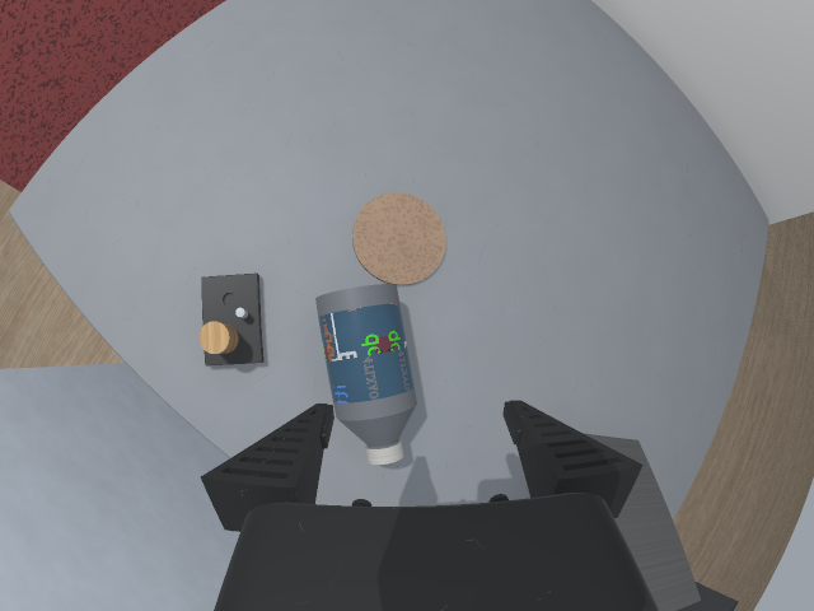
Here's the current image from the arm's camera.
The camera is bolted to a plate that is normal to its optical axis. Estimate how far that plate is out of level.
15 degrees

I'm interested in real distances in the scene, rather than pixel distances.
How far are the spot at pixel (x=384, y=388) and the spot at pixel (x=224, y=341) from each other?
12.5 cm

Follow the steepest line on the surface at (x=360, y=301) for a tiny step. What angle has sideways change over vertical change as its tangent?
86 degrees

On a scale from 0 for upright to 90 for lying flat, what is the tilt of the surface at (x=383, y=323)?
68 degrees

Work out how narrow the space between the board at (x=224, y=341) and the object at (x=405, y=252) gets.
8.8 cm

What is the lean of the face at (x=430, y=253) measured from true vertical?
90 degrees

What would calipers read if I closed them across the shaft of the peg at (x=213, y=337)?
2.5 cm

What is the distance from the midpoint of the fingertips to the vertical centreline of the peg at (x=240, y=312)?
11.3 cm

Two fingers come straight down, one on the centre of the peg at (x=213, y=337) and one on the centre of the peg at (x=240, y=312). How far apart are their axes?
2.7 cm

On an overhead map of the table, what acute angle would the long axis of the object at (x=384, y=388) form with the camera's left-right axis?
80 degrees

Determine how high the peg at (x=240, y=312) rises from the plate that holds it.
1.6 cm

